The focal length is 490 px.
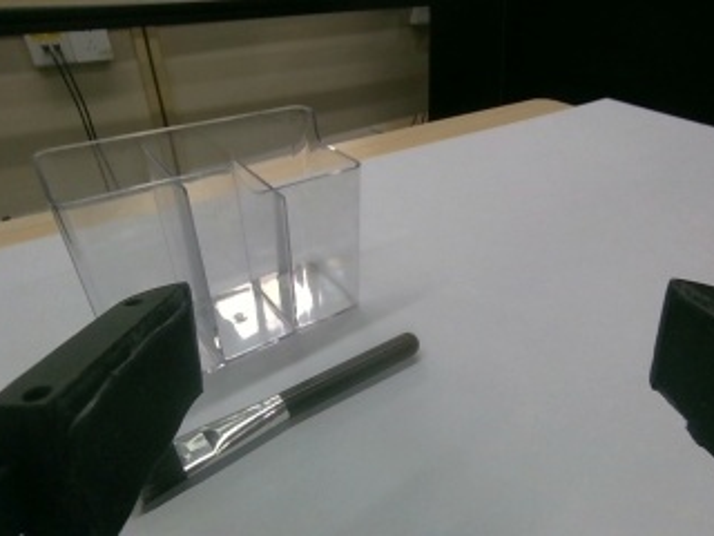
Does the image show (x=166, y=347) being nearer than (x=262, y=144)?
Yes

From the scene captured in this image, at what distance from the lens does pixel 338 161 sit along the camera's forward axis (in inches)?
9.61

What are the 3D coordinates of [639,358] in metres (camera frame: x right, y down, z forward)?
(0.145, 0.047, 0.242)

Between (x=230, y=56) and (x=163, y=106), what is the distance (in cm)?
24.4

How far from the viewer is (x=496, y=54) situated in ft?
4.73

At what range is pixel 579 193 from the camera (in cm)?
40.3

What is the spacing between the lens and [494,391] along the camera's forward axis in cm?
22.5

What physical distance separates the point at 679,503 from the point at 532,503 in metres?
0.06

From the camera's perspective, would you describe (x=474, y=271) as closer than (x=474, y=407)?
No

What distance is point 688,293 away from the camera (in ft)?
0.24

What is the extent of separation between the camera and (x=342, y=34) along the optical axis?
1.62 m

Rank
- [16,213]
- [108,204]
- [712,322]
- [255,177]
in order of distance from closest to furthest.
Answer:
[712,322]
[108,204]
[255,177]
[16,213]

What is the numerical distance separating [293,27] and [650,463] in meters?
1.58

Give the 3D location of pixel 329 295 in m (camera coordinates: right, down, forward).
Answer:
(-0.015, 0.015, 0.260)

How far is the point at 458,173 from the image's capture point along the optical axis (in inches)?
17.15

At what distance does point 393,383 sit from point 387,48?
1.75 m

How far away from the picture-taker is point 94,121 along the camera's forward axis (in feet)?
4.20

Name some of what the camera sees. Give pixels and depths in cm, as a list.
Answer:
- organizer (206, 228): 19.8 cm
- flat brush (288, 405): 21.0 cm
